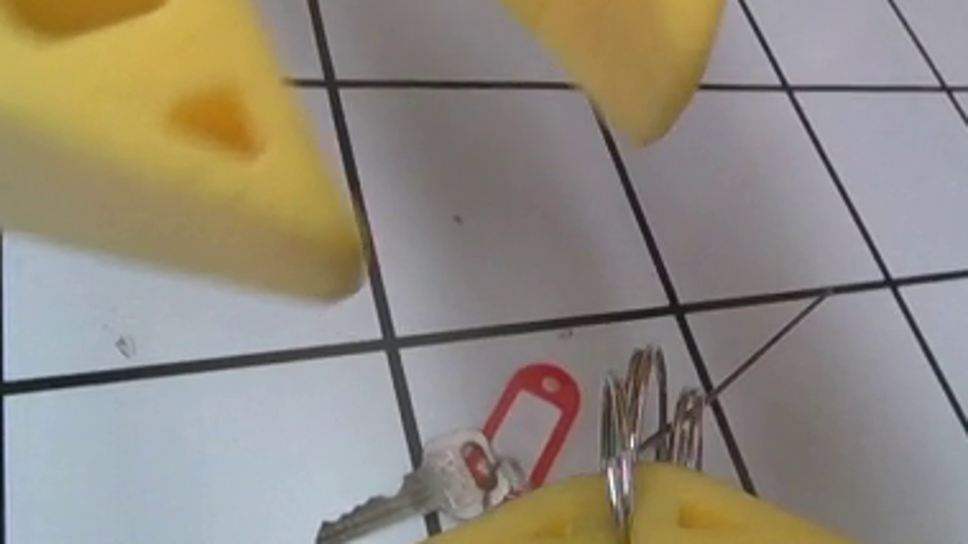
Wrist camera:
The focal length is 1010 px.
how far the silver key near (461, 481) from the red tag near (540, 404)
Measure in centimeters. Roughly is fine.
4

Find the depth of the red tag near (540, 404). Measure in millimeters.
301

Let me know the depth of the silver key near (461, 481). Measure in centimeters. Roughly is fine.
27

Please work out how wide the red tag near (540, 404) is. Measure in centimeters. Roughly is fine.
2

